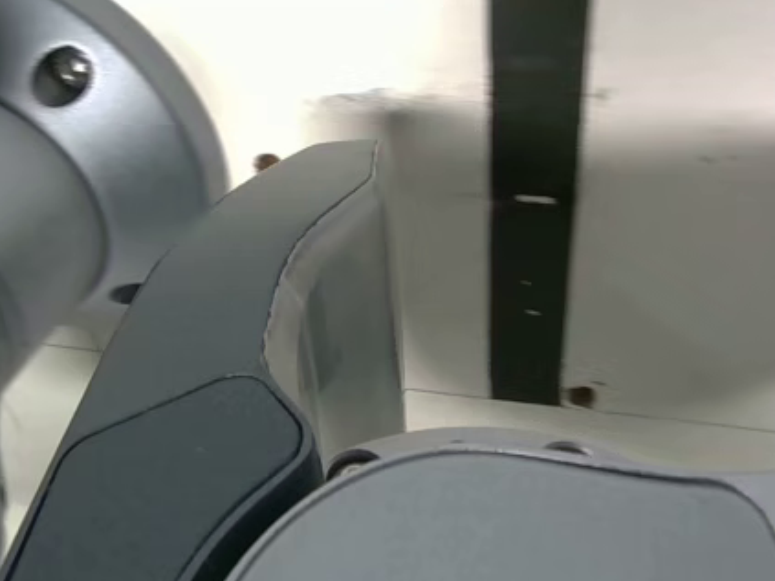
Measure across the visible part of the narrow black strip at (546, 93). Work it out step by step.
True span ~ 1.8 cm
Endpoints: (492, 90), (582, 96)
Apparent span = sqrt((582 - 492)**2 + (96 - 90)**2) = 90 px
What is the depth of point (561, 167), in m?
0.157
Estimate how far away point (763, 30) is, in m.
0.132
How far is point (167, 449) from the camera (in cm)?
6.9
